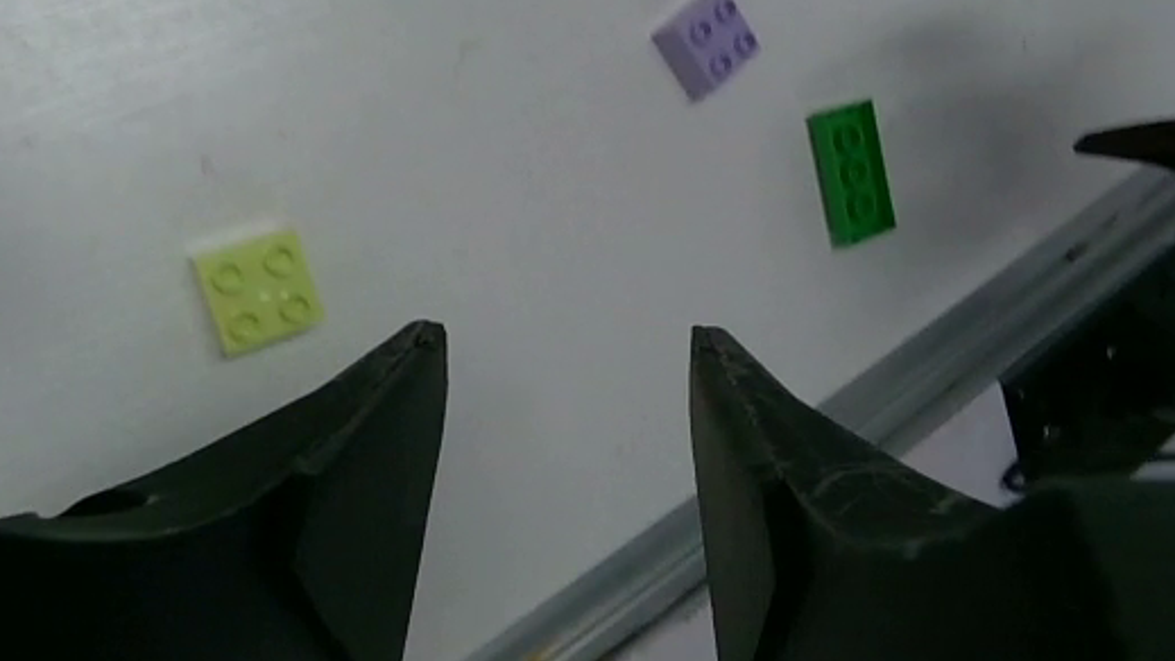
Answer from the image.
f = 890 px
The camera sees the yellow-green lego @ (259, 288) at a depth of 27.6 centimetres.
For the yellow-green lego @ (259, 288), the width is 3.0 centimetres.
